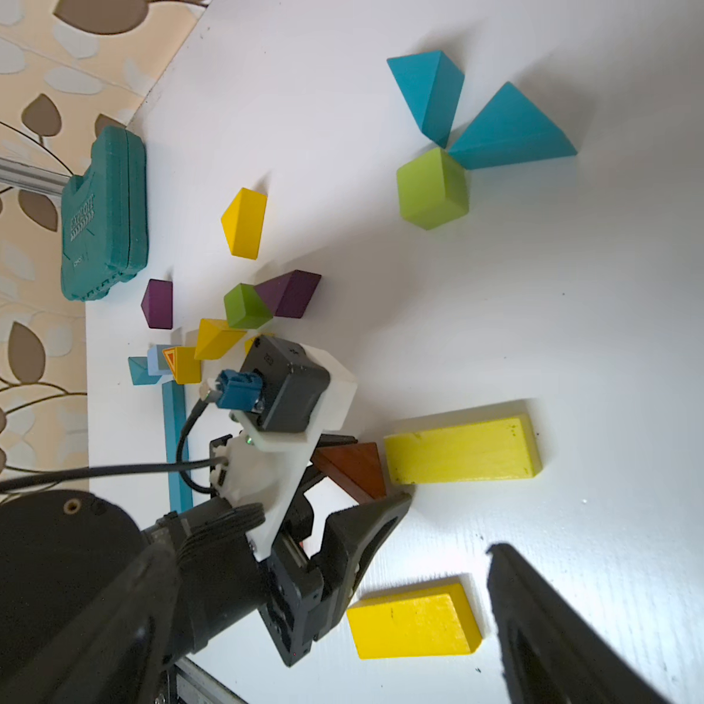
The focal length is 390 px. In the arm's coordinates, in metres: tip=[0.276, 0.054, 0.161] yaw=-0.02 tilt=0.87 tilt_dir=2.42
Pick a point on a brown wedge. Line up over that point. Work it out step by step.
Brown wedge: at (352, 466)
Spot straight below the gripper: (518, 464)
Gap right in the picture ~ -0.100 m
Gap up in the picture ~ -0.014 m
Picture right, in the arm's axes = (cos(yaw), sin(yaw)) = (cos(-0.02), sin(-0.02)) = (1.000, -0.020)
Picture up, in the arm's axes = (-sin(yaw), cos(yaw)) = (0.020, 1.000)
Move = gap right * picture right + gap up * picture up = -0.100 * (1.000, -0.020) + (-0.014) * (0.020, 1.000) = (-0.100, -0.012) m
New position = tip + move = (0.276, 0.054) + (-0.100, -0.012) = (0.176, 0.042) m
Distance to move = sqrt((-0.100)**2 + (-0.012)**2) = 0.101 m
Lined up to begin with (within 0.02 m)? 0.101 >= 0.02, so no
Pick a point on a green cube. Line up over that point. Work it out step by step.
Green cube: at (431, 188)
Spot straight below the gripper: (518, 464)
Gap right in the picture ~ -0.038 m
Gap up in the picture ~ 0.140 m
Picture right, in the arm's axes = (cos(yaw), sin(yaw)) = (cos(-0.02), sin(-0.02)) = (1.000, -0.020)
Picture up, in the arm's axes = (-sin(yaw), cos(yaw)) = (0.020, 1.000)
Move = gap right * picture right + gap up * picture up = -0.038 * (1.000, -0.020) + 0.140 * (0.020, 1.000) = (-0.035, 0.141) m
New position = tip + move = (0.276, 0.054) + (-0.035, 0.141) = (0.241, 0.195) m
Distance to move = sqrt((-0.035)**2 + 0.141**2) = 0.145 m
Lined up to begin with (within 0.02 m)? 0.145 >= 0.02, so no
